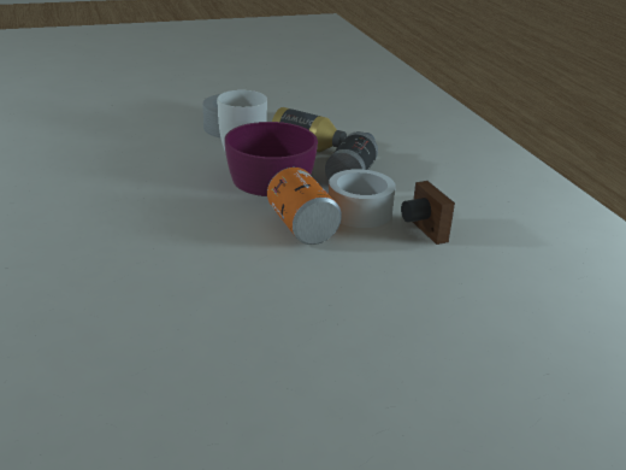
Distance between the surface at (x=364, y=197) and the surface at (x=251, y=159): 7.3 inches
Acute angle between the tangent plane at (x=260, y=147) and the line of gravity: 12 degrees
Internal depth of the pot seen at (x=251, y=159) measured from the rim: 2.7 inches
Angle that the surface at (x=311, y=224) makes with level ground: 90 degrees
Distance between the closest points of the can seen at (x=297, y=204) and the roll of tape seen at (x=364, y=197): 0.6 inches
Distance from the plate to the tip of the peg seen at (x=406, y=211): 1.2 inches
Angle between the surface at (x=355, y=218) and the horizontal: 90 degrees
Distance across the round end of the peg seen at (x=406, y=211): 1.2 inches
